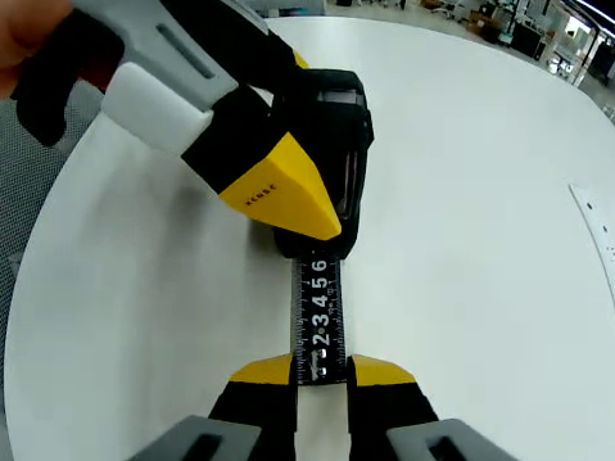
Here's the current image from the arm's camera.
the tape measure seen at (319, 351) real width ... 1 in
